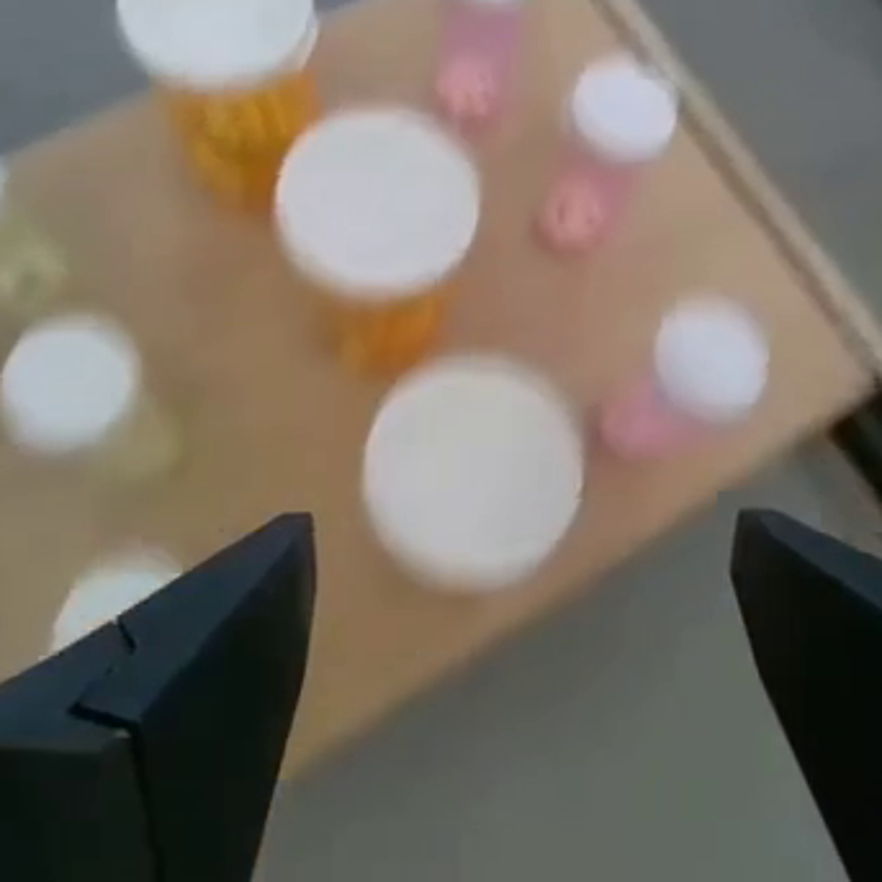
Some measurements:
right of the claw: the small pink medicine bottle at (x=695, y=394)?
Yes.
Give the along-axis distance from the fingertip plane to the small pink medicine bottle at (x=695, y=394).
8 cm.
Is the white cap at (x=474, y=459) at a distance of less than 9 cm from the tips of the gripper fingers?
Yes.
